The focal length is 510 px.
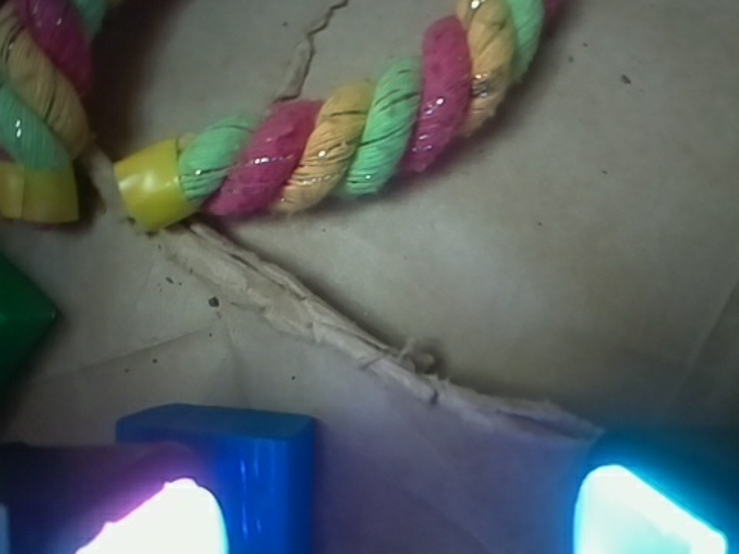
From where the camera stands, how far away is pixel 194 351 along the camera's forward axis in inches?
4.28

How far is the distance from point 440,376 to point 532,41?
0.223 ft

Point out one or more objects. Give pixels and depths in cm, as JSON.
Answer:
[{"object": "blue block", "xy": [245, 499], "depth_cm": 8.6}]

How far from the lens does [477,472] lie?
0.316 ft

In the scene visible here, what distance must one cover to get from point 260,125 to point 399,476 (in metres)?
0.073

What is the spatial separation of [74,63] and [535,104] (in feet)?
0.309

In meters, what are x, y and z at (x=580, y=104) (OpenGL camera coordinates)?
(0.045, 0.037, -0.107)

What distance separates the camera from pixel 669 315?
3.94 inches

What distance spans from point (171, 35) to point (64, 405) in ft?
0.287

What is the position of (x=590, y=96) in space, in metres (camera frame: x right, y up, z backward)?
(0.047, 0.039, -0.107)

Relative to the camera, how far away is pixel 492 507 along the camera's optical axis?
96mm

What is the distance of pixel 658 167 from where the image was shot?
0.340 ft

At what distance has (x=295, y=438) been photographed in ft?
0.296

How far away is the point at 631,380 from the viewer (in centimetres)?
10.0

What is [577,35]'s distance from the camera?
108mm
